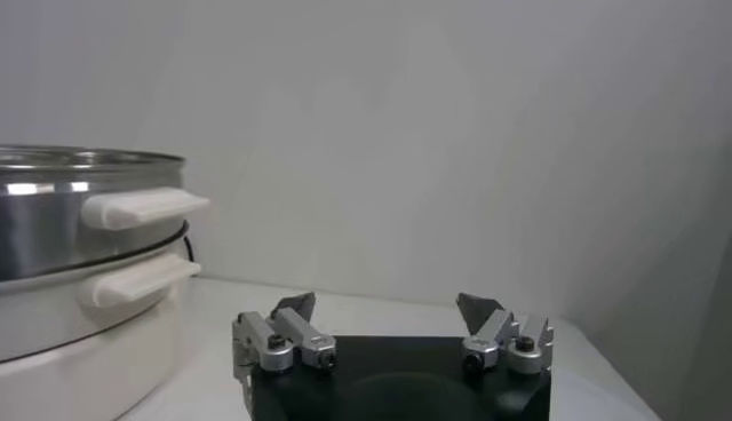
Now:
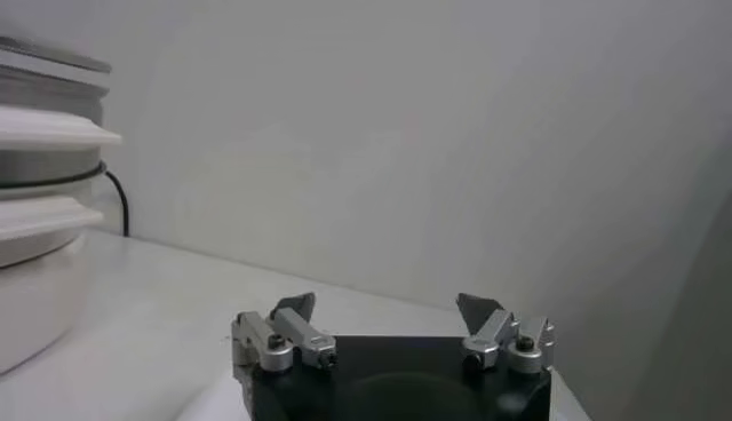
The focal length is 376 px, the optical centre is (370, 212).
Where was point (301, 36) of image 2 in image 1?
[329, 78]
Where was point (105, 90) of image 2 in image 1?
[183, 160]
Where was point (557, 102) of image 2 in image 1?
[576, 105]
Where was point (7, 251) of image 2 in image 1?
[134, 305]
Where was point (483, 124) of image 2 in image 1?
[507, 135]
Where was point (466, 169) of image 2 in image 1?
[496, 179]
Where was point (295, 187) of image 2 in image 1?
[340, 214]
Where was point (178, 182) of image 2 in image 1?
[235, 222]
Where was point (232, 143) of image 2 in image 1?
[279, 182]
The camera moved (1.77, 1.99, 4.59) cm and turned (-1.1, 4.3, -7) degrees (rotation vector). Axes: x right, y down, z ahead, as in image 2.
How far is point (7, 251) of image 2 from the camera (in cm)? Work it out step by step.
Same point in image 1: (134, 305)
Lens distortion: small
Without the rotation = (134, 305) rotated by (1.1, -4.3, 7) degrees = (84, 270)
Shift in x = 84 - 7 = 77 px
Pixels from centre = 84 - 370 = -286 px
Depth = (focal length * move right - pixels from centre * move ahead) / shift = (376 * 1.77 - (-286) * 4.59) / 77 = (665.52 - (-1312.74)) / 77 = 1978.26 / 77 = 25.7 cm
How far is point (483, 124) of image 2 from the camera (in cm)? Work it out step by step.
Same point in image 1: (507, 135)
Lens distortion: small
Without the rotation = (507, 135) rotated by (1.1, -4.3, 7) degrees = (485, 145)
Shift in y = 145 - 124 = 21 px
Pixels from centre = 145 - 212 = -67 px
Depth = (focal length * move down - pixels from centre * move ahead) / shift = (376 * 1.99 - (-67) * 4.59) / 21 = (748.24 - (-307.53)) / 21 = 1055.77 / 21 = 50.3 cm
